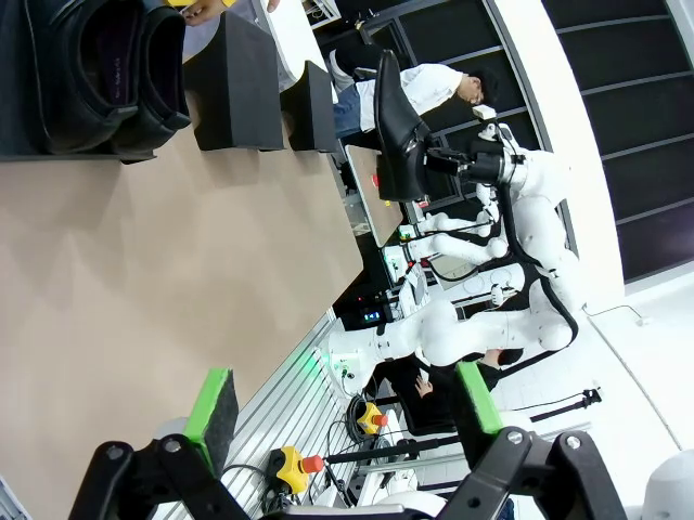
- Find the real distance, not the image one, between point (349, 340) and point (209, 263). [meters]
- approximately 0.68 meters
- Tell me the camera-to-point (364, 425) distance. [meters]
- approximately 1.16 meters
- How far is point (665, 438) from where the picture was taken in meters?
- approximately 1.81 meters
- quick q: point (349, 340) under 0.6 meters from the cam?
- no
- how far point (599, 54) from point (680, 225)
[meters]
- approximately 2.13 meters
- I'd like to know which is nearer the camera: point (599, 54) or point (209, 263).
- point (209, 263)
